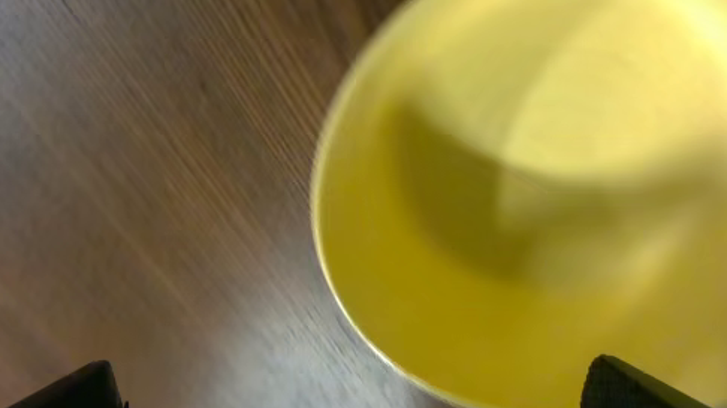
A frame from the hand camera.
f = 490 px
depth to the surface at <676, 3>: 0.118 metres
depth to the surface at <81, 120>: 0.160 metres
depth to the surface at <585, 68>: 0.131 metres
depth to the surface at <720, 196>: 0.137 metres
